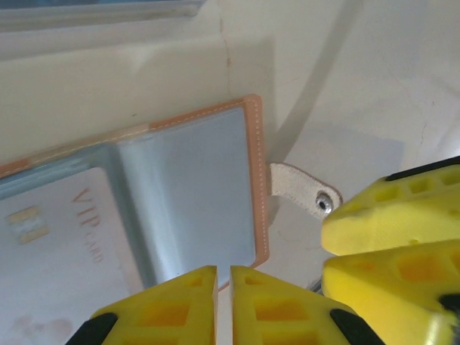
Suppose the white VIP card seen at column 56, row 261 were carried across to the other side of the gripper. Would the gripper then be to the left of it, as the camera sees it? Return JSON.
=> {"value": "yes"}
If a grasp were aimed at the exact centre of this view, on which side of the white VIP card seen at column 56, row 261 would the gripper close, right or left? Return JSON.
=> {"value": "right"}
